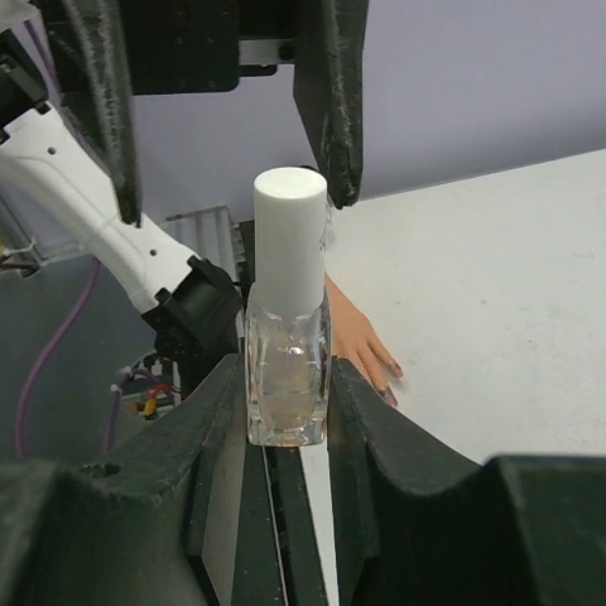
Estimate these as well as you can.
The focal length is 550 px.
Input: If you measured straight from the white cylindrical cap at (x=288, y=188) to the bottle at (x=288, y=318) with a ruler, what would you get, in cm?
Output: I get 3.2 cm.
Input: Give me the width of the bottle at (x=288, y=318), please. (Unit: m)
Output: About 0.019 m.
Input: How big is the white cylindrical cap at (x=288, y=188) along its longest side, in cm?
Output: About 3.4 cm.
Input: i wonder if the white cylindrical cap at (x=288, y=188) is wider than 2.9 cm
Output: No.
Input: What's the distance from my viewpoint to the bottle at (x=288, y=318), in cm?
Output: The bottle at (x=288, y=318) sits about 12.8 cm away.
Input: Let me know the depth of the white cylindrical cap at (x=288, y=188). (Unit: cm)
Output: 11.1 cm.
